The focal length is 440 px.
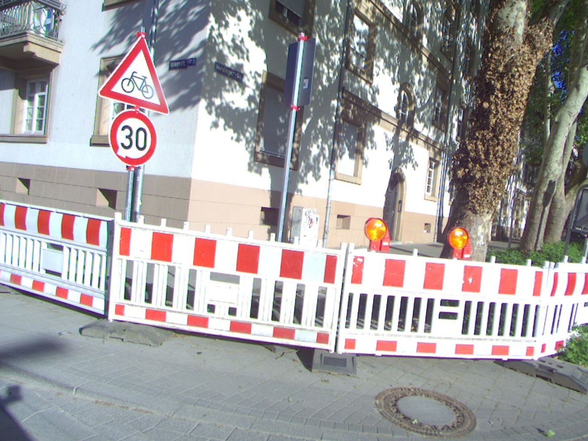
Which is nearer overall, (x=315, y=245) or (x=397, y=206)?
(x=315, y=245)

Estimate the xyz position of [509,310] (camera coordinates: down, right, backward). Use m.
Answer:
(1.03, 2.56, -4.92)

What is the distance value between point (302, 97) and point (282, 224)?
23.3 ft

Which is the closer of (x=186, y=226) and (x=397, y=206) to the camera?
(x=186, y=226)

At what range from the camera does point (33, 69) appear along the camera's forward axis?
13.3m

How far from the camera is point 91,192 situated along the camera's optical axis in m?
11.2

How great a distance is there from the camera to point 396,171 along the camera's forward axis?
53.4 feet

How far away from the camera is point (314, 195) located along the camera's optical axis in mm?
12205

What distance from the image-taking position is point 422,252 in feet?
49.6

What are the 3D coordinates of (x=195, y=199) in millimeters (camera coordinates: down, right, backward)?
(-395, -1946, -9036)

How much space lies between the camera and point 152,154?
205 inches

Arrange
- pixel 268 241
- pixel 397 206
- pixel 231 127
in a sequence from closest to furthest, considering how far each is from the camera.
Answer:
pixel 231 127 → pixel 268 241 → pixel 397 206

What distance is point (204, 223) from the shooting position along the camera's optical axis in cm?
930

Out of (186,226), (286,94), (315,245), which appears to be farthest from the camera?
(315,245)

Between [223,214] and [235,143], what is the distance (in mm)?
1536

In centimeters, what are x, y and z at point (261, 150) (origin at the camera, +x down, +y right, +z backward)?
(-162, -76, -1061)

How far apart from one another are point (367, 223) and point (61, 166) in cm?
904

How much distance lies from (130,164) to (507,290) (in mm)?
4172

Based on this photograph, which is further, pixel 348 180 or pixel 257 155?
pixel 348 180

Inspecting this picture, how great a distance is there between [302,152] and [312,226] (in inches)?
75.2

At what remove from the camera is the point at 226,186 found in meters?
9.65

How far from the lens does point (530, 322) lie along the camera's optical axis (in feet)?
16.1

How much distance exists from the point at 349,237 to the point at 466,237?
7727 millimetres
